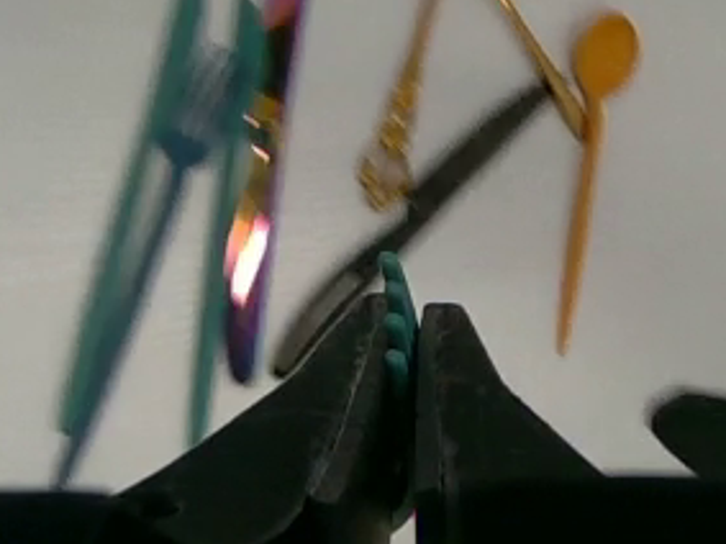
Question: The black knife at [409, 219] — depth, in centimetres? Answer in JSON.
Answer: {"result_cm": 45}

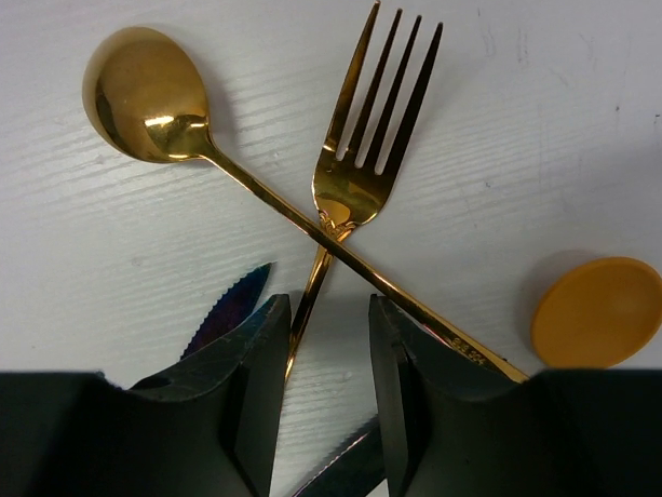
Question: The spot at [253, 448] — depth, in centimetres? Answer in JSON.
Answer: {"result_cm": 9}

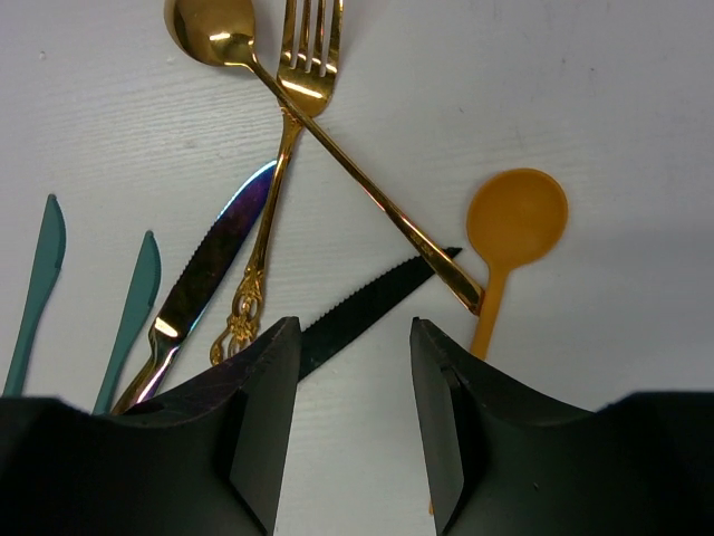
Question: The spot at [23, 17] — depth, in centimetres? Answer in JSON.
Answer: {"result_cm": 21}

